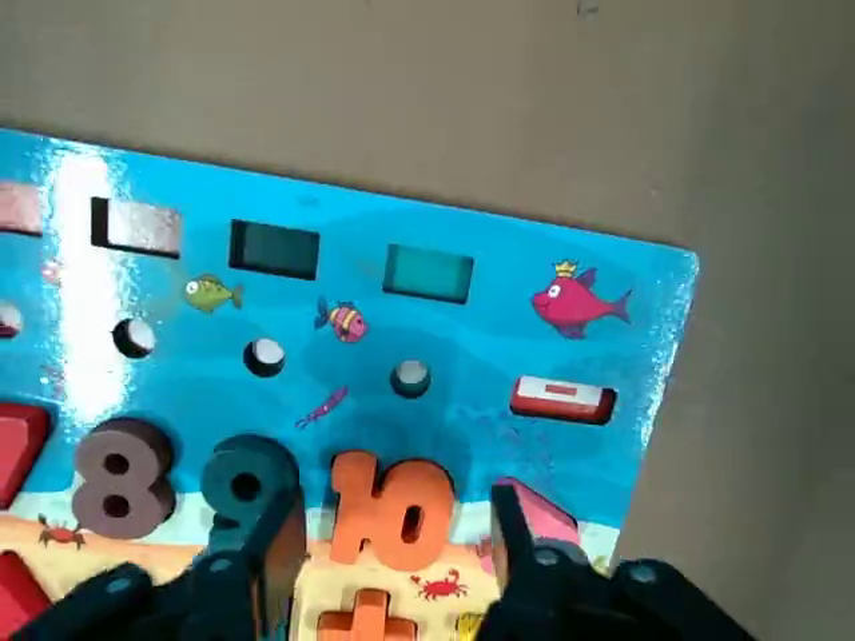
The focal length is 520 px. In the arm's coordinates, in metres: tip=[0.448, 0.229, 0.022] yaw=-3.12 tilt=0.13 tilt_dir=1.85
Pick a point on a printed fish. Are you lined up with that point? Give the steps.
Printed fish: at (345, 319)
Spot straight below the gripper: (401, 484)
Error right in the image ≈ -0.016 m
Error up in the image ≈ 0.052 m
Image right, in the arm's axes = (cos(yaw), sin(yaw)) = (cos(-3.12), sin(-3.12)) = (-1.000, -0.022)
Image up, in the arm's axes = (-sin(yaw), cos(yaw)) = (0.022, -1.000)
Move = error right · image right + error up · image up = -0.016 · (-1.000, -0.022) + 0.052 · (0.022, -1.000) = (0.017, -0.052) m
New position = tip + move = (0.448, 0.229) + (0.017, -0.052) = (0.465, 0.177) m
Length of the move = √(0.017² + (-0.052)²) = 0.055 m
Lined up (within 0.02 m)? 0.055 ≥ 0.02, so no
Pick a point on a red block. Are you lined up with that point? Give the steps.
Red block: at (24, 423)
Spot straight below the gripper: (401, 484)
Error right in the image ≈ -0.115 m
Error up in the image ≈ 0.023 m
Image right, in the arm's axes = (cos(yaw), sin(yaw)) = (cos(-3.12), sin(-3.12)) = (-1.000, -0.022)
Image up, in the arm's axes = (-sin(yaw), cos(yaw)) = (0.022, -1.000)
Move = error right · image right + error up · image up = -0.115 · (-1.000, -0.022) + 0.023 · (0.022, -1.000) = (0.116, -0.020) m
New position = tip + move = (0.448, 0.229) + (0.116, -0.020) = (0.564, 0.209) m
Length of the move = √(0.116² + (-0.020)²) = 0.118 m
Lined up (within 0.02 m)? 0.118 ≥ 0.02, so no
